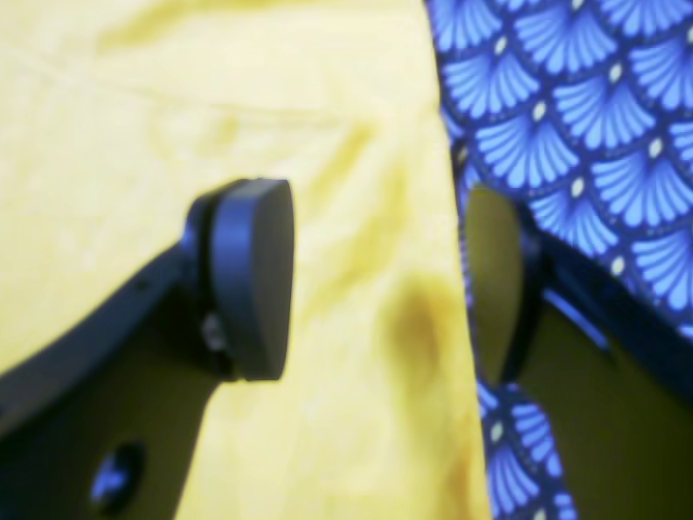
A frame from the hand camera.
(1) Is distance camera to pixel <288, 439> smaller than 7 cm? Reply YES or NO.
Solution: NO
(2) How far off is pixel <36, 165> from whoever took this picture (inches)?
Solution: 7.4 in
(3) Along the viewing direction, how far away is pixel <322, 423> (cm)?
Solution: 15.4 cm
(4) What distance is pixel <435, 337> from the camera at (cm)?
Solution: 15.0 cm
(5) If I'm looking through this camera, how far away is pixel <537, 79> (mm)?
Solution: 155 mm
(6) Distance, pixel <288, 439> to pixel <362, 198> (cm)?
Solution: 8.1 cm
